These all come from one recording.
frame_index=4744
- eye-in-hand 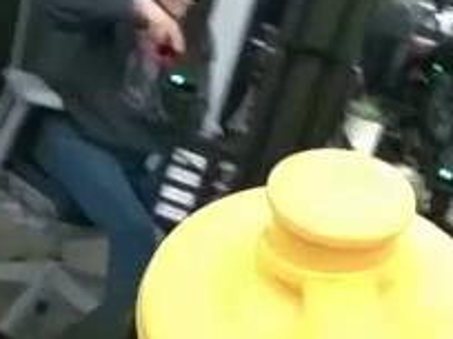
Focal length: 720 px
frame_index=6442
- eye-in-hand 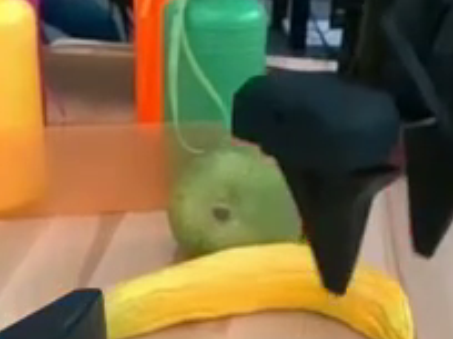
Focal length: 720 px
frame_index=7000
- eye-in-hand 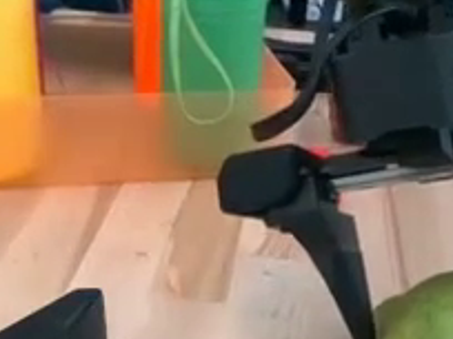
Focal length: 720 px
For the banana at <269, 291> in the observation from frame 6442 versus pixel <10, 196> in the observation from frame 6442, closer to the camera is the banana at <269, 291> in the observation from frame 6442.
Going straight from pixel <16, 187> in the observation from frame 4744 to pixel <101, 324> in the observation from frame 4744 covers 222 cm.
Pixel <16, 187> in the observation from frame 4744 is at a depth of 222 cm.
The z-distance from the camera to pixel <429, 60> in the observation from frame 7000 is 25 cm.
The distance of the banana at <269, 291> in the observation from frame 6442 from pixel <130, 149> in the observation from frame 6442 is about 15 cm.
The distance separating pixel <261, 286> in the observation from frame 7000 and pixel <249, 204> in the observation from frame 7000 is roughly 10 cm.
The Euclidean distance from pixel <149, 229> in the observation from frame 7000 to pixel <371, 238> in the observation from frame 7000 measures 14 cm.
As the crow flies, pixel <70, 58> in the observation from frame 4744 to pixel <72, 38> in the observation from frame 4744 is 5 cm.
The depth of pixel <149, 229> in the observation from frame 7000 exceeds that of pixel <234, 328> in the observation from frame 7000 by 8 cm.
